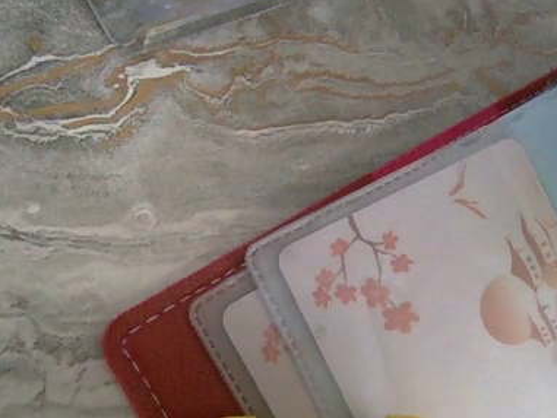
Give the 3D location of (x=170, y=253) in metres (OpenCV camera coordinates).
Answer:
(-0.018, 0.008, 0.099)

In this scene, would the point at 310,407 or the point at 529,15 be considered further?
the point at 529,15

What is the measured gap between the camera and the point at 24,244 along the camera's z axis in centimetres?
9.1

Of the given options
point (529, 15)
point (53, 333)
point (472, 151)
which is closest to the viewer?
point (53, 333)

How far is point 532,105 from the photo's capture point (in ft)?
0.387

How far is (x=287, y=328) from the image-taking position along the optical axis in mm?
97

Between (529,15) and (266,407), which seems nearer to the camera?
(266,407)

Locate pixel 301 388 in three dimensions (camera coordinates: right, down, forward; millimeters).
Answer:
(4, 30, 96)

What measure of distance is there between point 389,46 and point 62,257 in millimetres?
82

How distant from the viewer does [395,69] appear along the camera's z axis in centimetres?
12.7

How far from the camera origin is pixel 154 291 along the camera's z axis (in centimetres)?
9.7

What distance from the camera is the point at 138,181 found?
0.328 ft

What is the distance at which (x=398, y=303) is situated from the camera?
9.9 cm

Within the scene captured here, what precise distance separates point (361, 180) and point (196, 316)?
0.044 m

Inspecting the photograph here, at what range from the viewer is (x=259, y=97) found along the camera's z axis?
113 millimetres

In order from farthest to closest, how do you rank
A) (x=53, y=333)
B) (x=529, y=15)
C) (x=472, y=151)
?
(x=529, y=15)
(x=472, y=151)
(x=53, y=333)

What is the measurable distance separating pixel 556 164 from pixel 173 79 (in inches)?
3.10

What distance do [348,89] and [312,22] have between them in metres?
0.016

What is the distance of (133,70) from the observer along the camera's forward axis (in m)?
0.105

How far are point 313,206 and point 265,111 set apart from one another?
0.068ft

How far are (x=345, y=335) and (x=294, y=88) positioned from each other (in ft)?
0.166

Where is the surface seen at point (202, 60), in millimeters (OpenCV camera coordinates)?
(-14, -28, 110)

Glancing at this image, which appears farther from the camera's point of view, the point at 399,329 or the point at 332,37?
the point at 332,37
